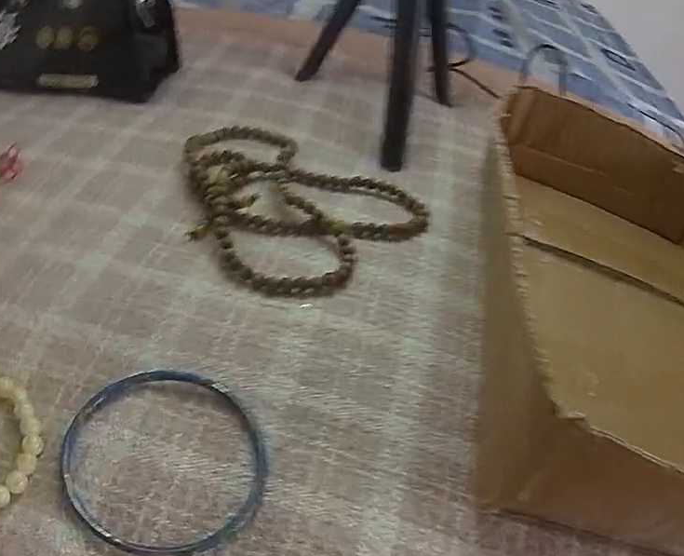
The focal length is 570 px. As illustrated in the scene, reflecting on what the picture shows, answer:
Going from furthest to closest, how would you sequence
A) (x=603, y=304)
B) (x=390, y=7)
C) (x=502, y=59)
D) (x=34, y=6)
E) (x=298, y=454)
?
(x=390, y=7) > (x=502, y=59) > (x=34, y=6) > (x=603, y=304) > (x=298, y=454)

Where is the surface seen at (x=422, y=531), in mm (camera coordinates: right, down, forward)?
(29, 83, 179)

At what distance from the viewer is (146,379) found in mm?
201

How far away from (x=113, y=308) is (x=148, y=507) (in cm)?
9.1

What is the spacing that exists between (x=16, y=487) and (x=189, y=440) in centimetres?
6.3

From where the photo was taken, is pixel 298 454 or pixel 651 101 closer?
pixel 298 454

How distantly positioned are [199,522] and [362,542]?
0.177ft

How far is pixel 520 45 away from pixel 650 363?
0.613m

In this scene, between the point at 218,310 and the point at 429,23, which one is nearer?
the point at 218,310

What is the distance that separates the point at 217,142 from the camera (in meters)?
0.339

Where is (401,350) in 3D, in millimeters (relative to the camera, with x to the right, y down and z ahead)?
(25, 29, 236)

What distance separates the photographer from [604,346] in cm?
25.9

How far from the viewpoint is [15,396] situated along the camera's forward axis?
18.2 cm

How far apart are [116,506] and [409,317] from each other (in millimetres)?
146

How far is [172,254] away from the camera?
256 millimetres

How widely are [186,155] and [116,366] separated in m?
0.146

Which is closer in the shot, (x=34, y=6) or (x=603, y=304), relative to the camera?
(x=603, y=304)

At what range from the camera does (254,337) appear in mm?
226

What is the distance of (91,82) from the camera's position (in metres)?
0.360

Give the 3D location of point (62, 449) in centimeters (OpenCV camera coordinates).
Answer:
(-9.5, 5.6, 17.3)

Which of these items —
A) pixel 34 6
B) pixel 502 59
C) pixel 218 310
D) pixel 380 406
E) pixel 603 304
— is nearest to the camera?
pixel 380 406

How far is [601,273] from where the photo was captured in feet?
0.997

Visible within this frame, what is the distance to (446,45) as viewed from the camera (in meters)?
0.412
